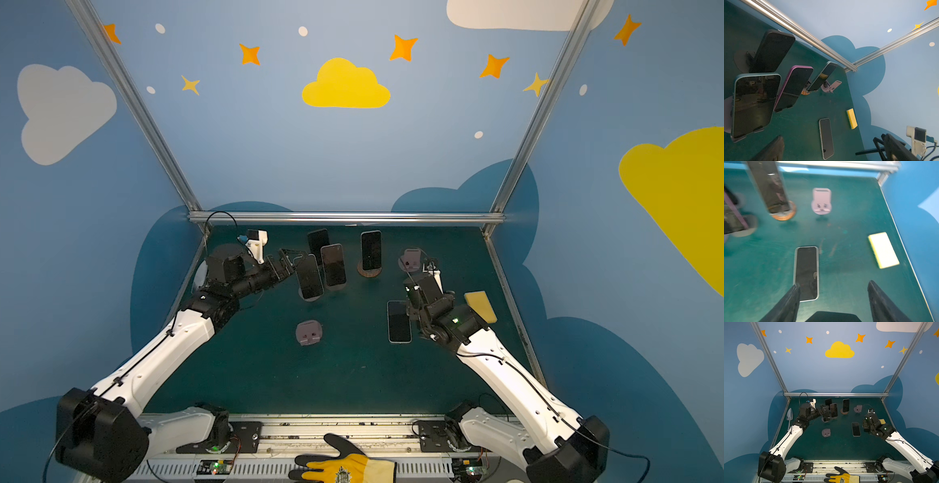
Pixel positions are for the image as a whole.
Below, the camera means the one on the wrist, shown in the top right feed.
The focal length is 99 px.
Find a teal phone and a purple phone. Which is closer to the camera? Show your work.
Teal phone: pixel (754, 105), depth ≈ 18.7 cm
Purple phone: pixel (793, 88), depth ≈ 25.9 cm
Comparison: 18.7 < 25.9
Closer: teal phone
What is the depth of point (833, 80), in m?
0.653
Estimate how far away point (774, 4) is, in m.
0.345
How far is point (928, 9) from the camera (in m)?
0.506
